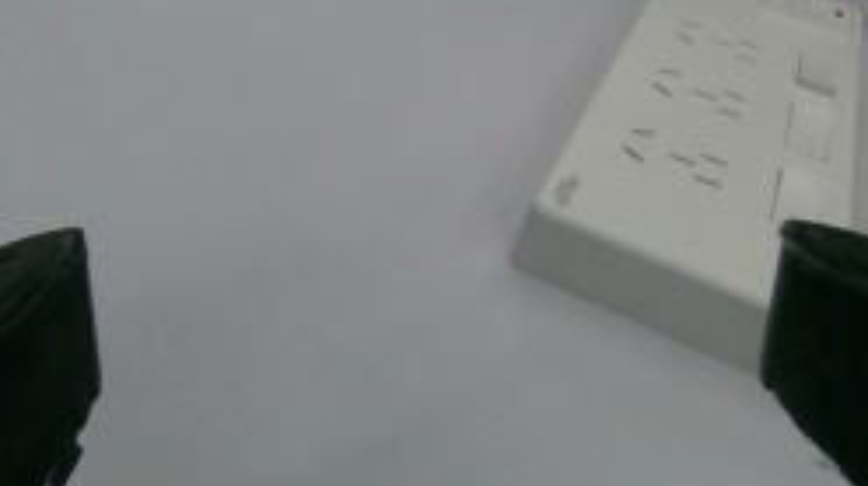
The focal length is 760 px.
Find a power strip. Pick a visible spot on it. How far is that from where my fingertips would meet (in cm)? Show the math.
Where the fingertips would meet: at (419, 256), depth ≈ 11.2 cm
Power strip: at (708, 155), depth ≈ 24.0 cm
Ahead = object depth - fingertip depth = 24.0 - 11.2 = 12.8 cm
Right of the fingertips ≈ 10.5 cm
Down from the fingertips ≈ -2.5 cm
Straight-line distance = sqrt(ahead^2 + right^2 + down^2) = sqrt(12.8^2 + 10.5^2 + (-2.5)^2) = 16.7 cm
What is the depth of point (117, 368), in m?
0.189
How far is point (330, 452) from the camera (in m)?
0.178
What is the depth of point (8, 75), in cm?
27.2
